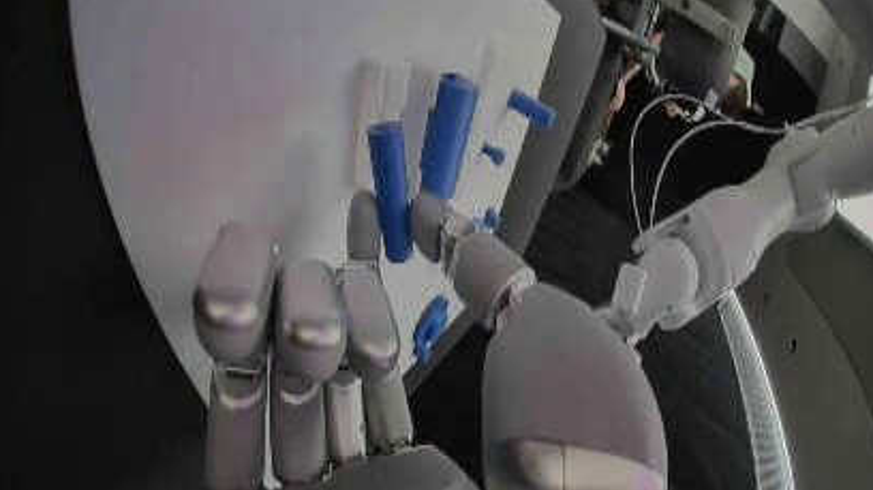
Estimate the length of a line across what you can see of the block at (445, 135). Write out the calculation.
True size ≈ 2.5 cm
Endpoints: (426, 131), (468, 141)
Size in pixels = sqrt((468 - 426)^2 + (141 - 131)^2) = 43 px
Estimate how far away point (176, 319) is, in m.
0.104
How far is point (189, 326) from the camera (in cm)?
11.2
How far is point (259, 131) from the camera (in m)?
0.101
